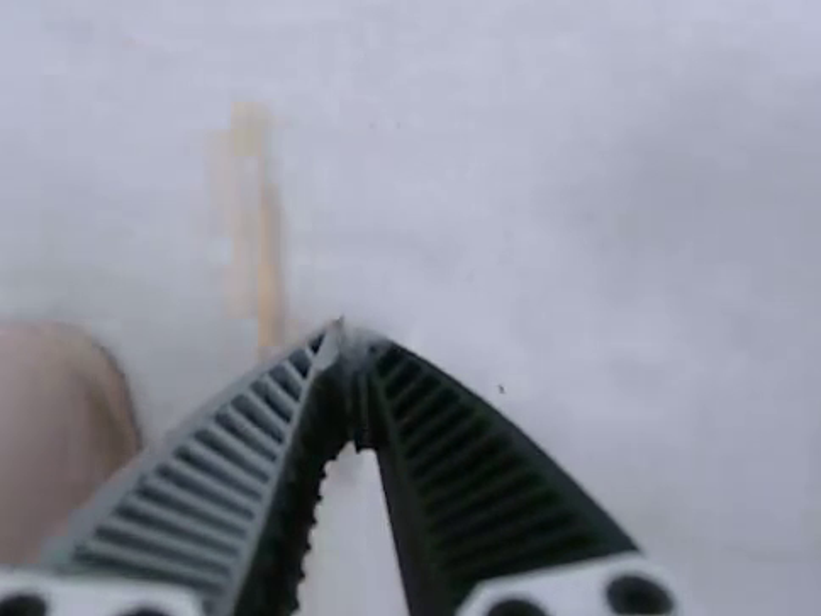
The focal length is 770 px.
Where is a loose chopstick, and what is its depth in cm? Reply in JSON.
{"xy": [255, 229], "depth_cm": 17.2}
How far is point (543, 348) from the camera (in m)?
0.18
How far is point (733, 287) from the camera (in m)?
0.17
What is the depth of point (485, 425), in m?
0.11
